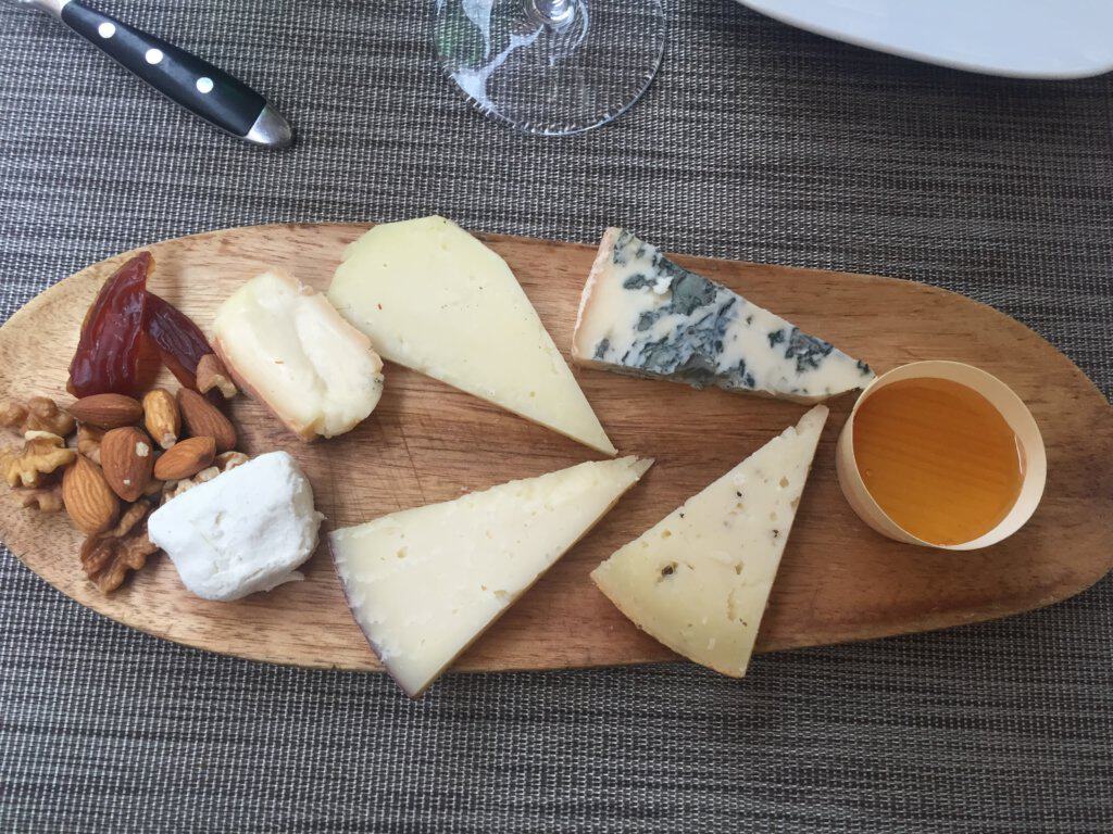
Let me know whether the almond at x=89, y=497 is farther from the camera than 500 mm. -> no
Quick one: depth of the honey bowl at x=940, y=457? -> Roughly 337 mm.
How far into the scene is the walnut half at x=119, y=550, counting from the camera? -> Its depth is about 338 mm.
